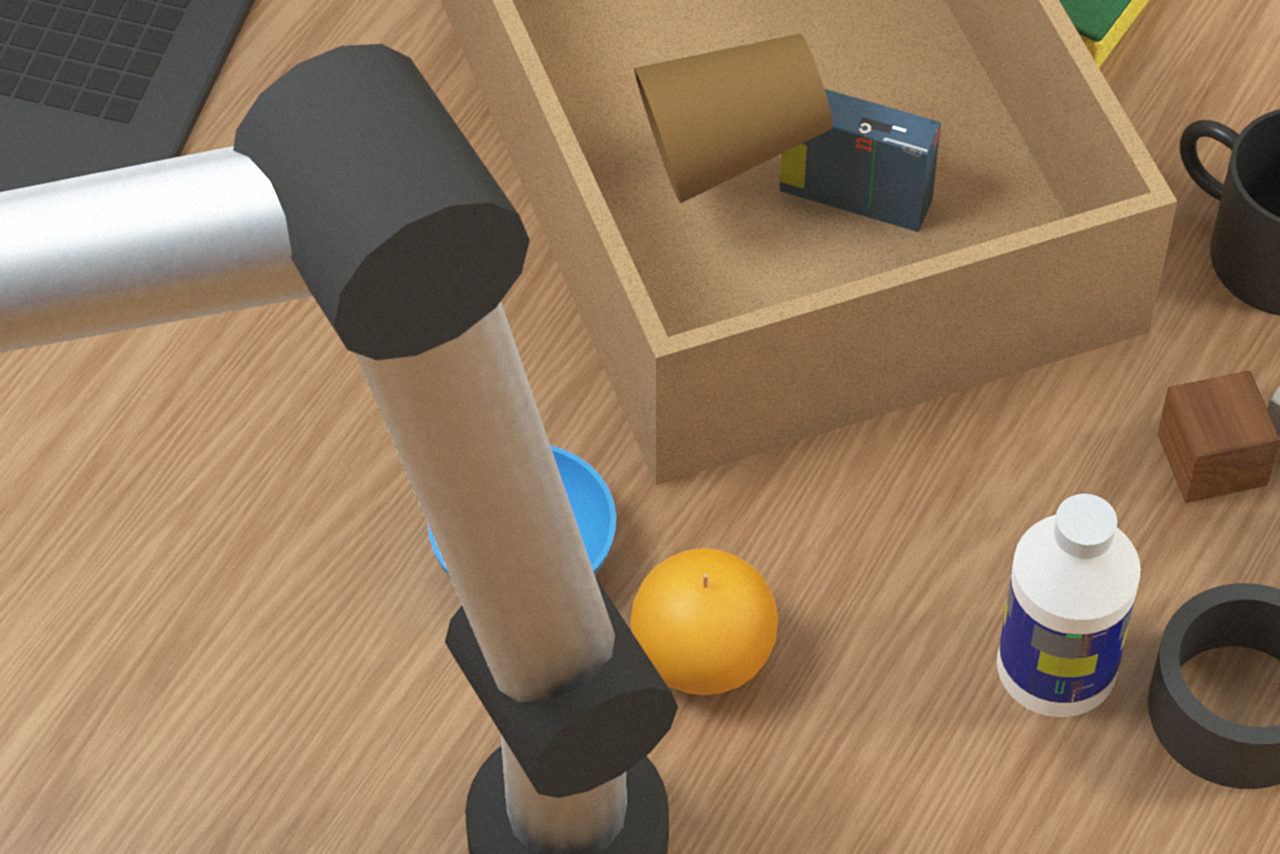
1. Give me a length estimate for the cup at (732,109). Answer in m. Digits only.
0.1
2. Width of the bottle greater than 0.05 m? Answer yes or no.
yes
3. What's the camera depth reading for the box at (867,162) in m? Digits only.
1.9
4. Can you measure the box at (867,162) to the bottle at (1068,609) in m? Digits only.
0.3
